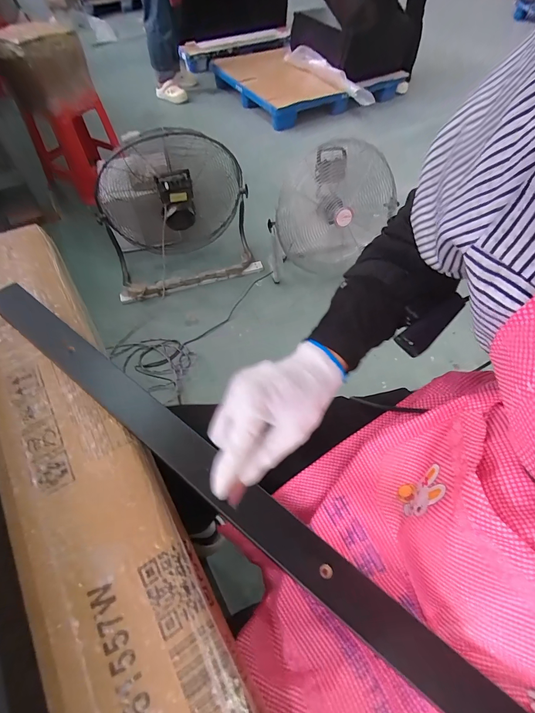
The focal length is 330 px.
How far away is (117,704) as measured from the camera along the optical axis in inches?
8.52

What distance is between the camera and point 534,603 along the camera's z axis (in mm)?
223

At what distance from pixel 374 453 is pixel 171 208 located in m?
1.201

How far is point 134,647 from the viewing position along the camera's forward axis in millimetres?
232

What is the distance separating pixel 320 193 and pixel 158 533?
4.417 ft

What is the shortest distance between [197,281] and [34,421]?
4.065 ft

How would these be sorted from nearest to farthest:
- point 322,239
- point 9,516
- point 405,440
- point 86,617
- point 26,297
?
point 86,617 < point 9,516 < point 405,440 < point 26,297 < point 322,239

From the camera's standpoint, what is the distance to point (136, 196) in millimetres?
1363

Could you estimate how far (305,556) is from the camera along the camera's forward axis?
0.267 m

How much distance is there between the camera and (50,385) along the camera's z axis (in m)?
0.337

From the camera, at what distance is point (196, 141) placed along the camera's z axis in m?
1.121

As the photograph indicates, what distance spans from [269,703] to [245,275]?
1.454 metres

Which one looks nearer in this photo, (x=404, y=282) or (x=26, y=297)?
(x=404, y=282)

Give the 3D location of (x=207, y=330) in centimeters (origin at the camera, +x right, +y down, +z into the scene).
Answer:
(-24.9, -10.5, 137.8)

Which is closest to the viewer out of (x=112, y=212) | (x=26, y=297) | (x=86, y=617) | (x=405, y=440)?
(x=86, y=617)

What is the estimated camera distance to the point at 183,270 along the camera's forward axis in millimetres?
1627

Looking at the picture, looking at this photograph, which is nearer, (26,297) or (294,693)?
(294,693)

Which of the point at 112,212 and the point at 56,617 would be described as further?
the point at 112,212

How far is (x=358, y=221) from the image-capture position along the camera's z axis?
1476mm

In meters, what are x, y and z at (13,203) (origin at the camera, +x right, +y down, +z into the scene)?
(-1.112, -0.668, 1.457)

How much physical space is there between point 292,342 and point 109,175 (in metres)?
0.958

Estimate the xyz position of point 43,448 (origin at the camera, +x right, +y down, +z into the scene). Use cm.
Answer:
(-20.6, 8.4, 30.6)

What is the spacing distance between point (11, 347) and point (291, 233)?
1.215 m
